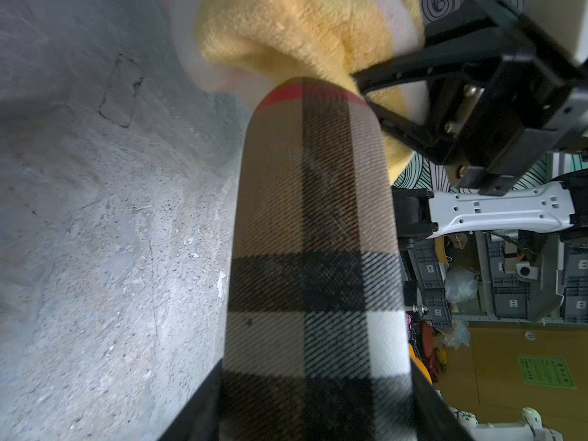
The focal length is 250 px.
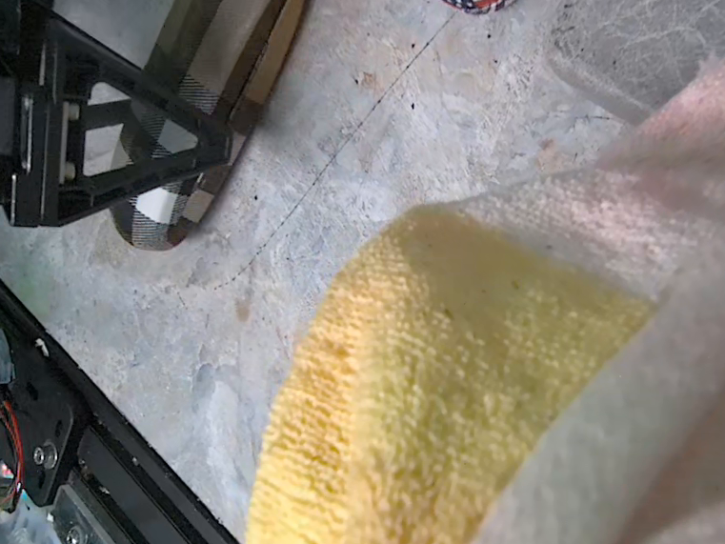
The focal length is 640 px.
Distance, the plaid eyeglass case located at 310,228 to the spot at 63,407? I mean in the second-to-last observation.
18cm
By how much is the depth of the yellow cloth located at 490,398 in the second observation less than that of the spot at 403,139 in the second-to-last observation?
7cm
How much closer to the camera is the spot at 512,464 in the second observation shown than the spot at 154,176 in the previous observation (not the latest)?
13cm
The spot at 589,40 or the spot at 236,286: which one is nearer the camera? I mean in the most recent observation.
The spot at 589,40
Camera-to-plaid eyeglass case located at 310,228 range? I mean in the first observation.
7cm
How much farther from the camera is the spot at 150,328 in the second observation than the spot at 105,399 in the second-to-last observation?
22cm
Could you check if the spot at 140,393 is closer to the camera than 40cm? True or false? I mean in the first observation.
True
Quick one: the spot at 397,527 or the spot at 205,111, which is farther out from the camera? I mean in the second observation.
The spot at 205,111
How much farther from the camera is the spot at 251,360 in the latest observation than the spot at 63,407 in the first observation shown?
18cm
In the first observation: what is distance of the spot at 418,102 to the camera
14cm
